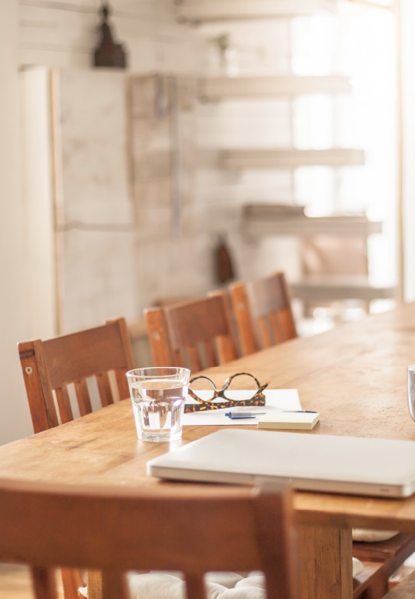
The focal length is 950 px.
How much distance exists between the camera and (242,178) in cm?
565

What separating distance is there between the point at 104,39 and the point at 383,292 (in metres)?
2.00

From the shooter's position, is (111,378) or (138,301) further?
(138,301)

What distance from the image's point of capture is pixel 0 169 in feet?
12.7

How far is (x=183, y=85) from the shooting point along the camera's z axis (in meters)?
4.74

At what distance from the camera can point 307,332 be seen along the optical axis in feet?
19.3

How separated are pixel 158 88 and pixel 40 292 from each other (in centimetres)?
118

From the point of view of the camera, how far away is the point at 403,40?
192 inches

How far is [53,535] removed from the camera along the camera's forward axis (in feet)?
2.84

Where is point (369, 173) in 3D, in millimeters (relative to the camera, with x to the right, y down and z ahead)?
(1181, -920, 6929)

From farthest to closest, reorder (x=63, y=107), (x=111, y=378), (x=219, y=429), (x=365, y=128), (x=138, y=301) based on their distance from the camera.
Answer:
(x=365, y=128)
(x=138, y=301)
(x=63, y=107)
(x=111, y=378)
(x=219, y=429)

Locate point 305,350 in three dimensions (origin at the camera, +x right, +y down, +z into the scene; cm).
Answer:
(24, 13, 236)

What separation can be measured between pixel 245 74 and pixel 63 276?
7.54 feet

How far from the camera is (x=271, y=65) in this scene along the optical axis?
19.4 feet

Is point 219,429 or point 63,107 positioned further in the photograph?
point 63,107

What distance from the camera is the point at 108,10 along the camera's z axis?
14.6 feet

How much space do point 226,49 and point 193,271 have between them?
4.13ft

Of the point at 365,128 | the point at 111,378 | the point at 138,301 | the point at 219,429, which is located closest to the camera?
the point at 219,429

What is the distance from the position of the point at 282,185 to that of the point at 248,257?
71 cm

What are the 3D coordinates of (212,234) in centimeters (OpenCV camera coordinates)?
(3, -36, 529)

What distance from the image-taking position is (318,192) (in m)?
6.76

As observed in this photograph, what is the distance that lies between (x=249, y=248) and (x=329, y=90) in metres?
1.11
